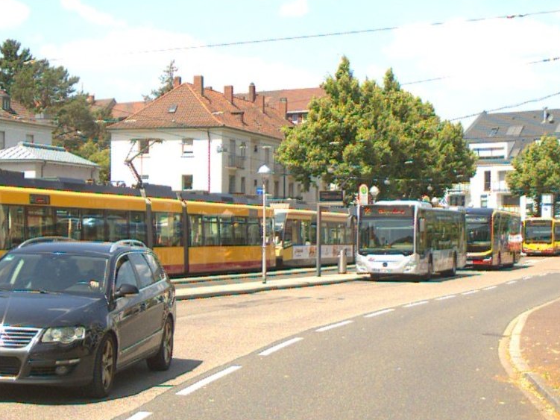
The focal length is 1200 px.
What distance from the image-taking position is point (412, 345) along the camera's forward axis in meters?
18.7

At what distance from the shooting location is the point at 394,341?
19286mm

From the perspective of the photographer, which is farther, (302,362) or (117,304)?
(302,362)

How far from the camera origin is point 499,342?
1977cm

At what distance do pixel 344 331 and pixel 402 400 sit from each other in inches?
339

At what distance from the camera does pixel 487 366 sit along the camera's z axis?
15.7 m

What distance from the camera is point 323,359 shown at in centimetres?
1611

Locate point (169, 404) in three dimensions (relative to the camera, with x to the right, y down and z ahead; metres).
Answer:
(-1.04, 1.74, 11.26)

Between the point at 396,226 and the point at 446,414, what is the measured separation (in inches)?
1448

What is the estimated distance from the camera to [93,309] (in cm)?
1184

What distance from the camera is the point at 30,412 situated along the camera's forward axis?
34.6 ft

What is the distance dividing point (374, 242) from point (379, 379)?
1385 inches

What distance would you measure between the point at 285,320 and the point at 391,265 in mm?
24763

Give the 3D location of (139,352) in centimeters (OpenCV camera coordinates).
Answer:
(-153, 148, 1307)

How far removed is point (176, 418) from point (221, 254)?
4039 centimetres

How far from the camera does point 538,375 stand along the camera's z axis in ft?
46.0

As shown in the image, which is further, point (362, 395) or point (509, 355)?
point (509, 355)

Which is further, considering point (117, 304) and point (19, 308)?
point (117, 304)

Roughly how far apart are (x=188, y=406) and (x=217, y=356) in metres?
4.92

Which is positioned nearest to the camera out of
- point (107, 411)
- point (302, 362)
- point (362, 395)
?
point (107, 411)

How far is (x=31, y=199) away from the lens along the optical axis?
35.6 m

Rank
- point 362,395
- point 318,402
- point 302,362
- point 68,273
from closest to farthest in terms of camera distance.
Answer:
point 318,402, point 362,395, point 68,273, point 302,362

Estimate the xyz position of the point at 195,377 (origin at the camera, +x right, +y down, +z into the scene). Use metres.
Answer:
(-0.96, 1.81, 13.54)
